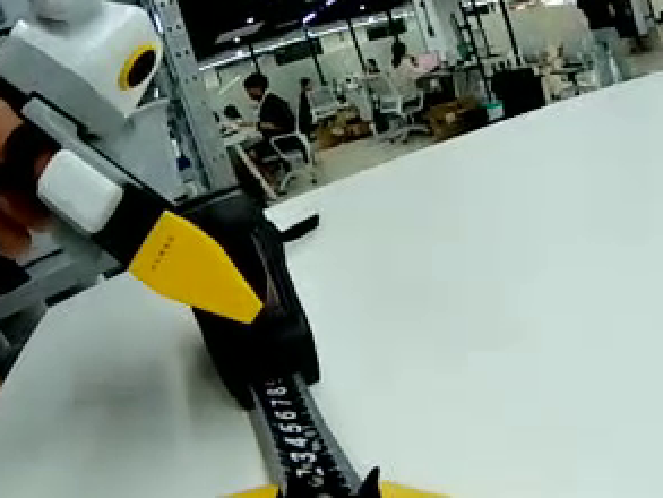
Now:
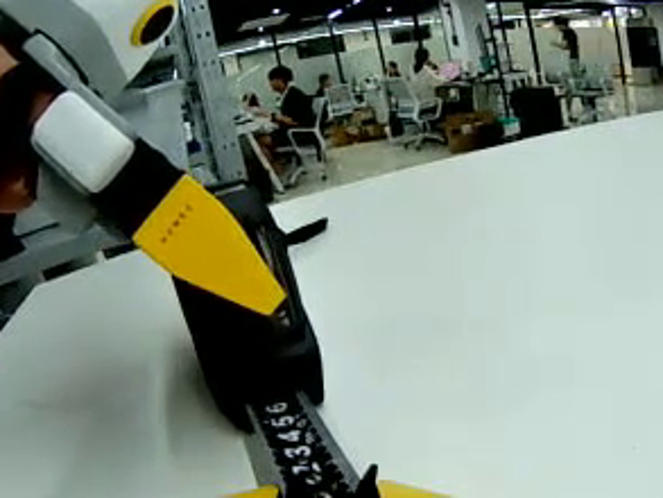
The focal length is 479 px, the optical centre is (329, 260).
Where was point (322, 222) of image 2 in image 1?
[314, 219]
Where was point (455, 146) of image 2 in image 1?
[440, 134]
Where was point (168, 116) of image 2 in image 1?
[155, 134]
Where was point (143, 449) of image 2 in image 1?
[168, 430]
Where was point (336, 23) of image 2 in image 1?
[310, 26]
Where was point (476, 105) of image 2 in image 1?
[457, 93]
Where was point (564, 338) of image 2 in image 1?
[534, 294]
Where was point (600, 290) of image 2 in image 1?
[568, 251]
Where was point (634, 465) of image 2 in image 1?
[598, 393]
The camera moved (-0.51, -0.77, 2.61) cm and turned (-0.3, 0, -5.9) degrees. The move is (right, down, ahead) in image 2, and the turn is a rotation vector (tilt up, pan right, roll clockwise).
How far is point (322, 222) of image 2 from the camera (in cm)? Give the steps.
Same point in image 1: (314, 219)
Lens distortion: small
With the camera's turn undone = (314, 219) rotated by (0.3, 0, 5.9) degrees = (318, 215)
Disparity in y = 215 − 222 = -7 px, too small to triangulate
Depth by eye ≈ 39.3 cm
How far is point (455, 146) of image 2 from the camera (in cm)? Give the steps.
Same point in image 1: (440, 134)
Lens distortion: small
With the camera's turn undone = (440, 134) rotated by (0.3, 0, 5.9) degrees = (453, 143)
Disparity in y = 143 − 146 = -3 px, too small to triangulate
Depth by eye ≈ 427.1 cm
